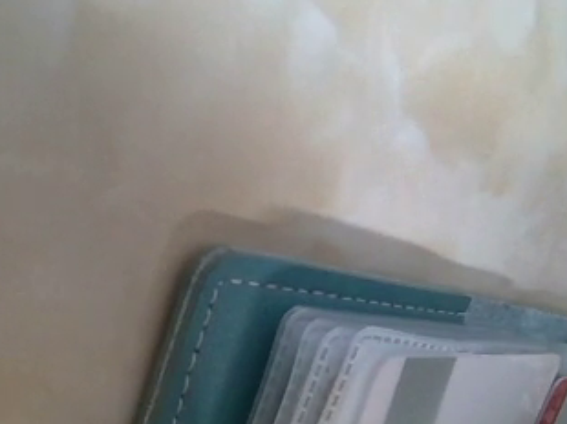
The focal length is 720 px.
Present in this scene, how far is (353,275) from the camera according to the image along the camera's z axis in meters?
0.105

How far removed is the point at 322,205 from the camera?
0.330 feet

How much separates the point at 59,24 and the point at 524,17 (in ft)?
0.253

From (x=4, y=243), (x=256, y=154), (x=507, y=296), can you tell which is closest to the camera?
(x=4, y=243)

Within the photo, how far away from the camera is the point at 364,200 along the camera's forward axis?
4.17 inches

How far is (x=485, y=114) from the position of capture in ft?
0.394

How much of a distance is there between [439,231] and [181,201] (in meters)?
0.052

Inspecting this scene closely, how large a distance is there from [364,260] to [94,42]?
0.054 metres

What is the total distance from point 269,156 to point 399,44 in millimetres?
25

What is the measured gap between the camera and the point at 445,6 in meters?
0.107

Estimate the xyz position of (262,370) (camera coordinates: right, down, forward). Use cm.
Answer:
(-0.3, 2.0, 9.1)

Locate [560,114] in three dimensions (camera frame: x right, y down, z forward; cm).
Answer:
(4.6, -1.6, 13.5)

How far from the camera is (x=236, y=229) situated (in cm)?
9.1

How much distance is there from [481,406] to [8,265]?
8.0 cm

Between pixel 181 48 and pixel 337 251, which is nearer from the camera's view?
pixel 181 48

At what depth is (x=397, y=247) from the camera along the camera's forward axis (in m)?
0.114

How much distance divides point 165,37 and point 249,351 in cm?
3.9

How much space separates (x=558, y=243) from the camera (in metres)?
0.148

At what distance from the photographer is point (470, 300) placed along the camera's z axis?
0.426ft

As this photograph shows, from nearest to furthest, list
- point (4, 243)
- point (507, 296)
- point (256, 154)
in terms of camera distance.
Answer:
point (4, 243), point (256, 154), point (507, 296)

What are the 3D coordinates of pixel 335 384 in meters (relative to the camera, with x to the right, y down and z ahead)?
(0.006, 0.021, 0.088)

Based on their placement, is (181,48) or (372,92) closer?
(181,48)
